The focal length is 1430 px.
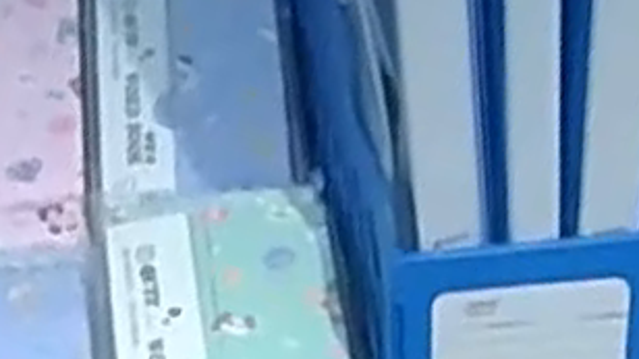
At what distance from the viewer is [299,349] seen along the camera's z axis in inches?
18.50

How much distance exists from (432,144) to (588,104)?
0.158 ft

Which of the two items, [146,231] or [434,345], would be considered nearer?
[434,345]

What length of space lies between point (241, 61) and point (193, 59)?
0.77 inches

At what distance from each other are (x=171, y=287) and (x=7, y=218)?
106 millimetres

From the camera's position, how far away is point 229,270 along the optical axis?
48.5 cm

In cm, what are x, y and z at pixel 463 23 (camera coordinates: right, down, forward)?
(4.2, -4.5, 41.7)

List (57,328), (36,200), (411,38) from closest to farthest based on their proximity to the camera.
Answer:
(411,38)
(57,328)
(36,200)

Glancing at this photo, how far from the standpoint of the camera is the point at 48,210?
55.1 centimetres

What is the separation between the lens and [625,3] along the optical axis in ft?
1.383

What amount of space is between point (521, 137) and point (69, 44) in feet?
0.797

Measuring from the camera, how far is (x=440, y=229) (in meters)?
0.438

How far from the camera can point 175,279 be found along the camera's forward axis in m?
0.482

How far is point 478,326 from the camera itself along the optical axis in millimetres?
445

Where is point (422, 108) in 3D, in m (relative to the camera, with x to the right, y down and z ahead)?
(0.030, -0.021, 0.427)

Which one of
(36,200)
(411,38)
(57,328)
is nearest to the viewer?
(411,38)

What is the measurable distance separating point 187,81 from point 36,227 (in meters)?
0.088

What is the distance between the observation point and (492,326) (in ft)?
1.462

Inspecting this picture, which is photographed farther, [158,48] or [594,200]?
[158,48]

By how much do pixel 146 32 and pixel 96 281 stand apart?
0.134 m

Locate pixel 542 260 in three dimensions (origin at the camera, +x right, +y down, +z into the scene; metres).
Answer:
(0.068, 0.025, 0.438)

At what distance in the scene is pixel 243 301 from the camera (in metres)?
0.479

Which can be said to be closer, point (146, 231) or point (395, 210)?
point (395, 210)
